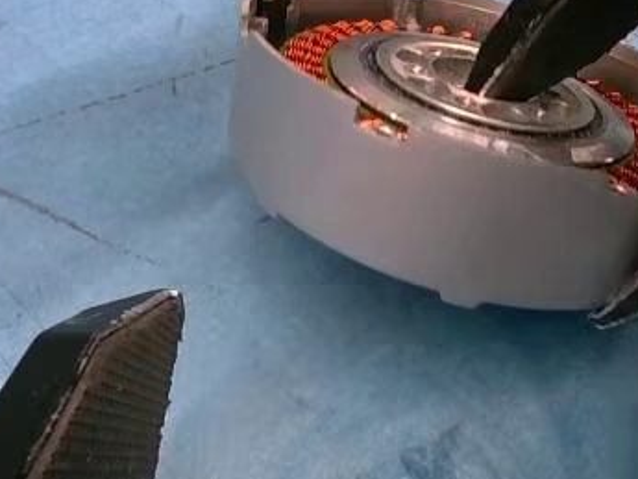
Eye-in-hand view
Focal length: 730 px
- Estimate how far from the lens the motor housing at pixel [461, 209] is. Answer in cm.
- 10.8 centimeters
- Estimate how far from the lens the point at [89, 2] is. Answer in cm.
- 22.0 centimeters
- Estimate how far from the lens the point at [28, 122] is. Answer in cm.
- 18.3 centimeters
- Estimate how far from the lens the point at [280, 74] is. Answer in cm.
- 11.8 centimeters
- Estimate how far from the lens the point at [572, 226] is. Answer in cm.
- 10.9 centimeters
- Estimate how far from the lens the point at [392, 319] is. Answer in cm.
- 14.0 centimeters
